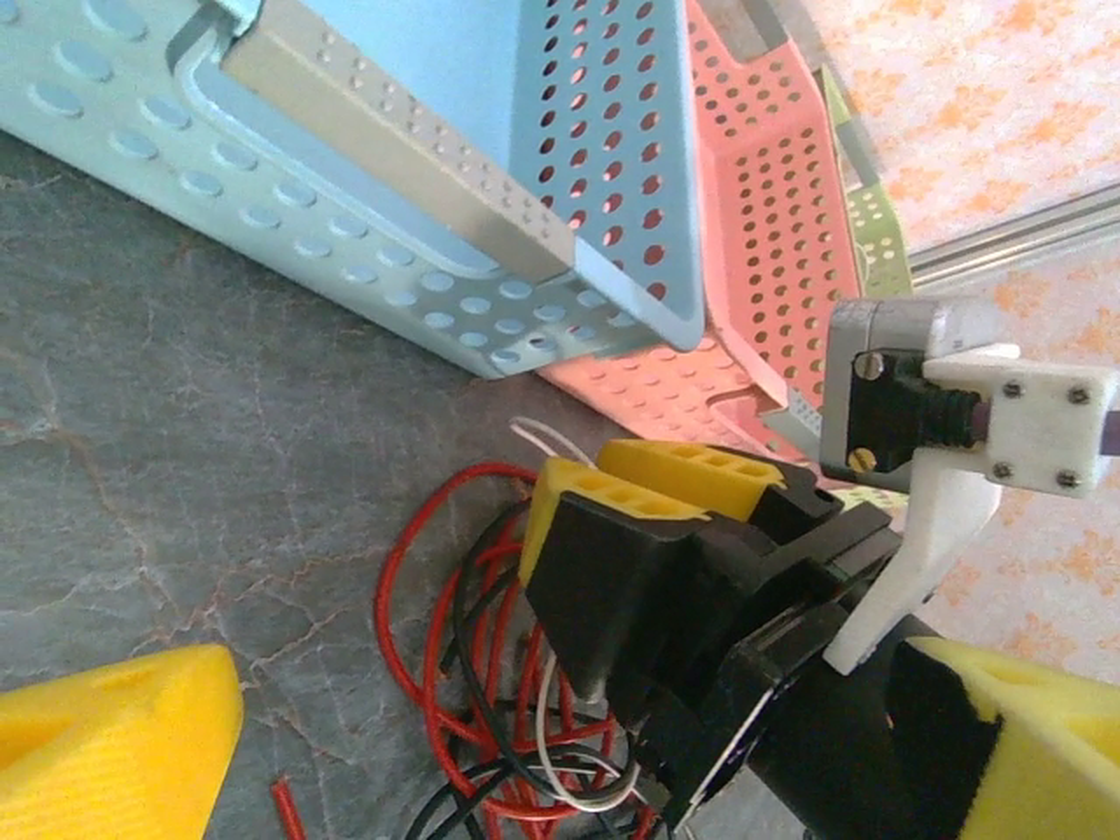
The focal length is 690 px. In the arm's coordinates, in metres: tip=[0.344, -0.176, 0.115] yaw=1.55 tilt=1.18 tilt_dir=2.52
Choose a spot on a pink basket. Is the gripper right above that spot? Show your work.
Pink basket: pixel (779, 252)
Going straight down, the gripper lands at: (189, 693)
Gap right in the image: about 0.307 m
Gap up in the image: about 0.278 m
Image right, in the arm's axes = (cos(yaw), sin(yaw)) = (cos(1.55), sin(1.55)) = (0.021, 1.000)
Image up, in the arm's axes = (-sin(yaw), cos(yaw)) = (-1.000, 0.021)
Move = gap right * image right + gap up * image up = 0.307 * (0.021, 1.000) + 0.278 * (-1.000, 0.021) = (-0.272, 0.313) m
New position = tip + move = (0.344, -0.176) + (-0.272, 0.313) = (0.072, 0.137) m
Distance to move = sqrt((-0.272)^2 + 0.313^2) = 0.415 m
Lined up (within 0.02 m)? 0.415 >= 0.02, so no
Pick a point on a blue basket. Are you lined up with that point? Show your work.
Blue basket: pixel (503, 219)
Going straight down, the gripper lands at: (189, 693)
Gap right in the image: about 0.005 m
Gap up in the image: about 0.090 m
Image right, in the arm's axes = (cos(yaw), sin(yaw)) = (cos(1.55), sin(1.55)) = (0.021, 1.000)
Image up, in the arm's axes = (-sin(yaw), cos(yaw)) = (-1.000, 0.021)
Move = gap right * image right + gap up * image up = 0.005 * (0.021, 1.000) + 0.090 * (-1.000, 0.021) = (-0.090, 0.007) m
New position = tip + move = (0.344, -0.176) + (-0.090, 0.007) = (0.254, -0.169) m
Distance to move = sqrt((-0.090)^2 + 0.007^2) = 0.090 m
Lined up (within 0.02 m)? 0.090 >= 0.02, so no
